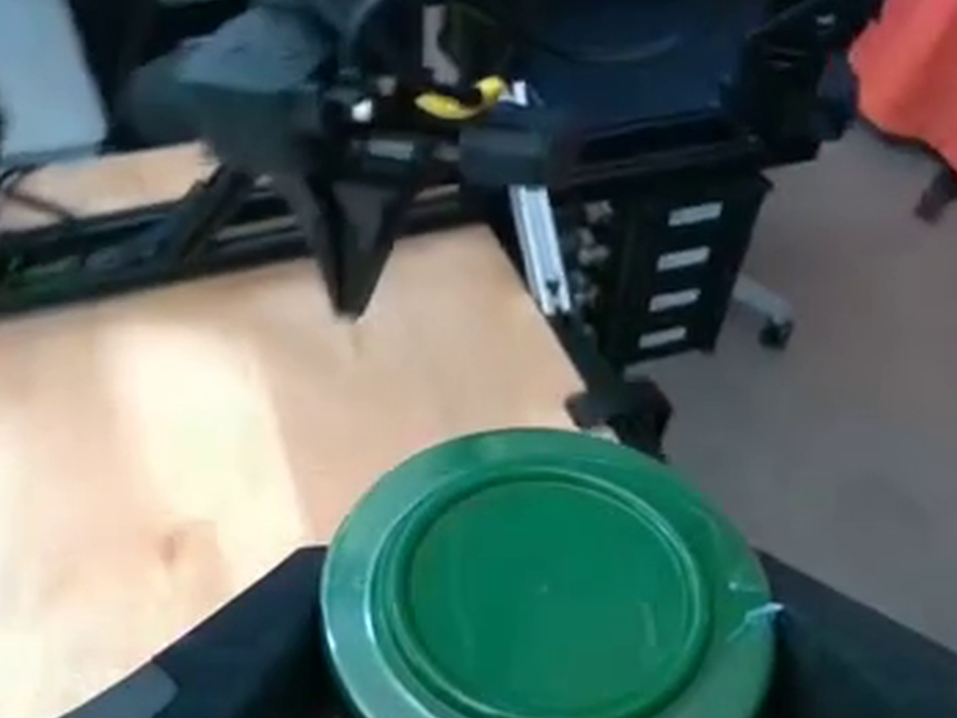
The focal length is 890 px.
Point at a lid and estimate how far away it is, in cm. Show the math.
Location: (543, 587)
Opposite edges: (325, 621), (760, 621)
Size in pixels = 760 - 325 = 435 px
Actual size: about 4.3 cm
Distance = focal length * actual size / size in pixels = 890 * 4.3 / 435 = 8.8 cm
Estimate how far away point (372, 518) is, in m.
0.096
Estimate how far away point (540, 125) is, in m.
0.324
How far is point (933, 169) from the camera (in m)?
2.186
